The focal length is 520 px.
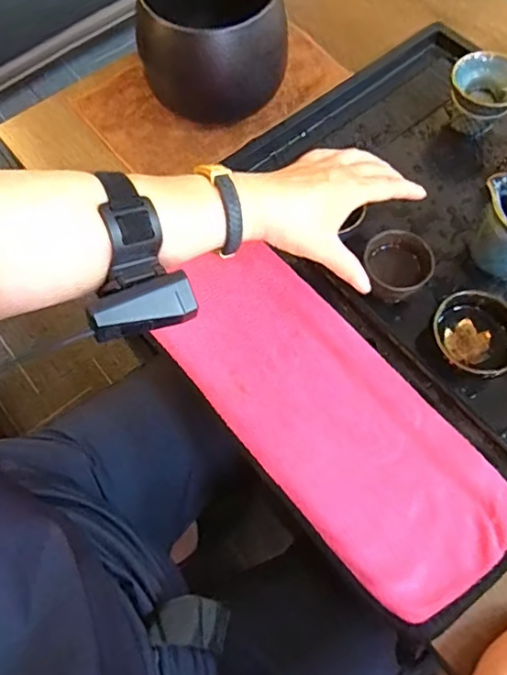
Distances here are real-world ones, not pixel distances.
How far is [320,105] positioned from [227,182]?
267 millimetres

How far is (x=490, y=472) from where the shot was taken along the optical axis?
40.5 centimetres

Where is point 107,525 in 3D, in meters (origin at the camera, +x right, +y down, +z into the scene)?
(-0.109, 0.140, 0.389)

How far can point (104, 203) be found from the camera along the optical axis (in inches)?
12.73

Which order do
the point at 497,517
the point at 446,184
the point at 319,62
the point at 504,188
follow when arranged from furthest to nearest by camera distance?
the point at 319,62, the point at 446,184, the point at 504,188, the point at 497,517

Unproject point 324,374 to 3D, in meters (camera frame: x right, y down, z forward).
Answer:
(0.060, 0.031, 0.442)

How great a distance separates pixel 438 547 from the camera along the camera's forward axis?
390 millimetres

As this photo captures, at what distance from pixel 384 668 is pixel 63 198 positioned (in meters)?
0.46

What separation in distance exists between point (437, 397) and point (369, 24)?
46.9cm

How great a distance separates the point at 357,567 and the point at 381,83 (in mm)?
523

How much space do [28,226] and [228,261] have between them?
21.4 centimetres

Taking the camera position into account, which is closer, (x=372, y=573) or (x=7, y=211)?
(x=7, y=211)

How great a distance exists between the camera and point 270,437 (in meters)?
0.42

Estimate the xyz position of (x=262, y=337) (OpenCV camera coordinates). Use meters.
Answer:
(0.008, 0.000, 0.457)

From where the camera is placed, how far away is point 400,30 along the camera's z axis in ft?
2.07

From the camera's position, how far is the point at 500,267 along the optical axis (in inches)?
18.32

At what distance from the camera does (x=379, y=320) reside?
492 mm

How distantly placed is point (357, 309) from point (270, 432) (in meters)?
0.15

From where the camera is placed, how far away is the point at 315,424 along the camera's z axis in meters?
0.42

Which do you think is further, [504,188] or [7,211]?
[504,188]

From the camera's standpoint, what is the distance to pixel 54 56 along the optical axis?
111.6cm

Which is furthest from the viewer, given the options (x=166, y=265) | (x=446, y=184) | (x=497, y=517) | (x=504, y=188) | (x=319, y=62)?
(x=319, y=62)

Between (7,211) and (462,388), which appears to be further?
(462,388)
